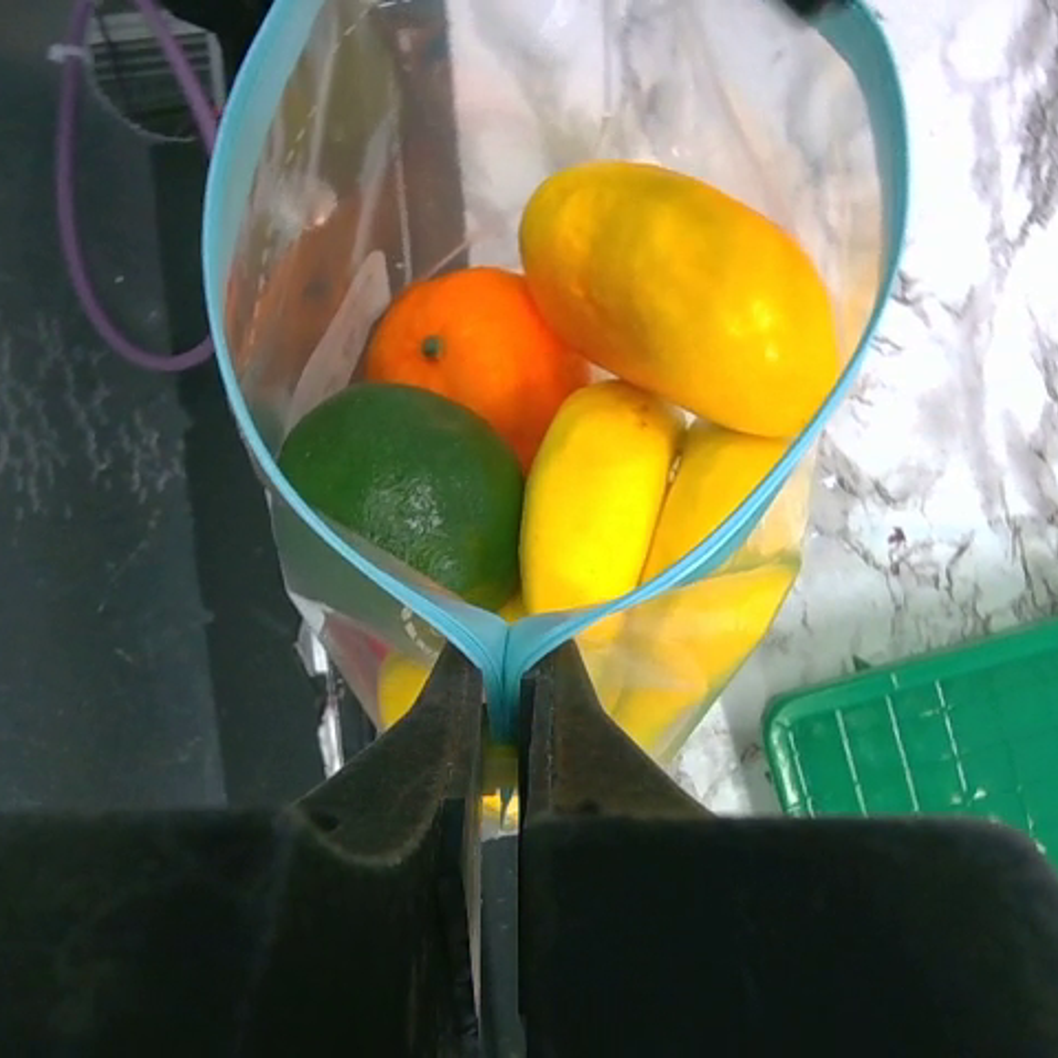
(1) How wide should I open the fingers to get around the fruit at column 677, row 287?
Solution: About 50 millimeters across.
